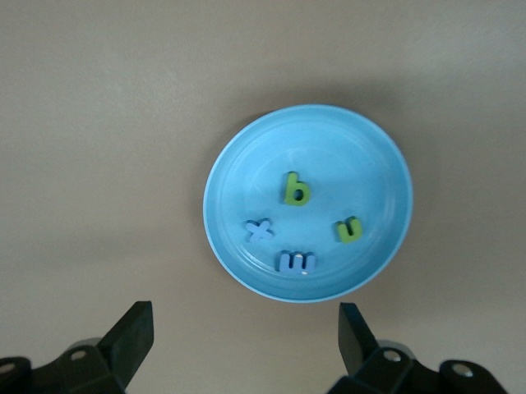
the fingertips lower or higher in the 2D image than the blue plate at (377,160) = Lower.
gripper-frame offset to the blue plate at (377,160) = 118 millimeters right, 88 millimeters up and 150 millimeters forward.
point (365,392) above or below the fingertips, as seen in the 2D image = Below.
